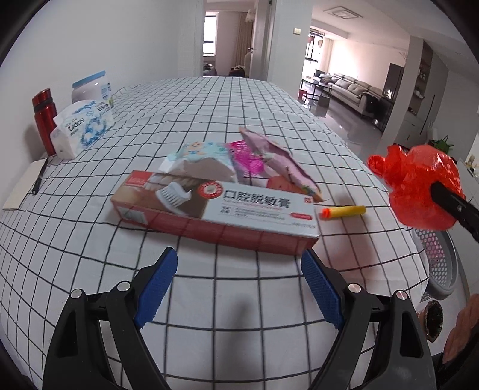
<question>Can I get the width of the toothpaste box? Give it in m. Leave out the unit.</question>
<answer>0.061</answer>
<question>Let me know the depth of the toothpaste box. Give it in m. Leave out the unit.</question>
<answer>0.160</answer>
